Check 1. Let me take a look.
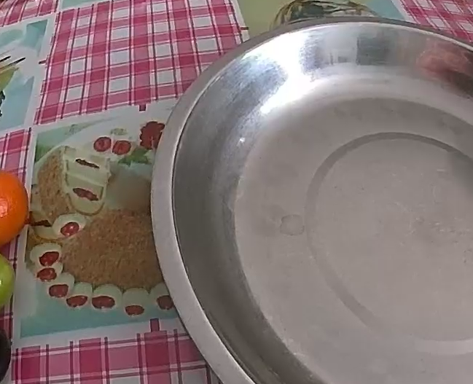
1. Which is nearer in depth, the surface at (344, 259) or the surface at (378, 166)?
the surface at (344, 259)
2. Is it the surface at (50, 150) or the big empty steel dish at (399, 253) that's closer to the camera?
the big empty steel dish at (399, 253)
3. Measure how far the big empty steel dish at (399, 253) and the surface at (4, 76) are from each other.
~25.6 cm
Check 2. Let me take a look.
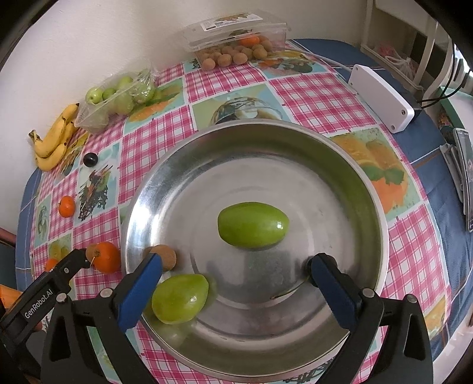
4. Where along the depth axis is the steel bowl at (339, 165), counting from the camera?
~14.3 cm
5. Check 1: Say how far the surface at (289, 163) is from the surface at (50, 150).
~12.0 cm
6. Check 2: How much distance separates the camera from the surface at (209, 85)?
~24.4 cm
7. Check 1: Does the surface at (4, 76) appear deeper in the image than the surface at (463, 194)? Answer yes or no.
yes
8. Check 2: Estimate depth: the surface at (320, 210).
~15.6 cm
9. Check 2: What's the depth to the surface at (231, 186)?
~18.1 cm
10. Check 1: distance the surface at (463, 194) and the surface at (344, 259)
~7.6 cm
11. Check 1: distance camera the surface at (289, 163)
~21.0 cm
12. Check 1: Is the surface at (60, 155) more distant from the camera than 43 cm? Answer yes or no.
no
